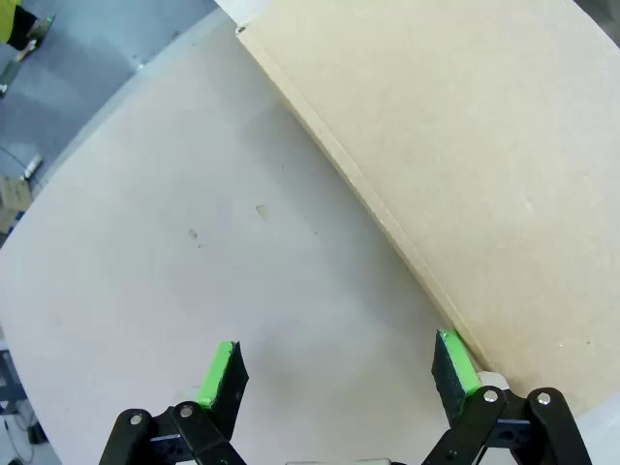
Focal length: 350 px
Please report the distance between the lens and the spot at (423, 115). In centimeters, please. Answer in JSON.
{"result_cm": 12.4}
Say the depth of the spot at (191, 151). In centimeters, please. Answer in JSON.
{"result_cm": 27.4}
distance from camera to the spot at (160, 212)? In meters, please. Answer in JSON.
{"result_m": 0.273}
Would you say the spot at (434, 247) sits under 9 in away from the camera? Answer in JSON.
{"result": true}
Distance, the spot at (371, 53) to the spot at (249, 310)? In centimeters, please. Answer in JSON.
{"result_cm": 18.6}
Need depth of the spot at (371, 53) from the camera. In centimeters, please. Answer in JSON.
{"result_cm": 13.1}
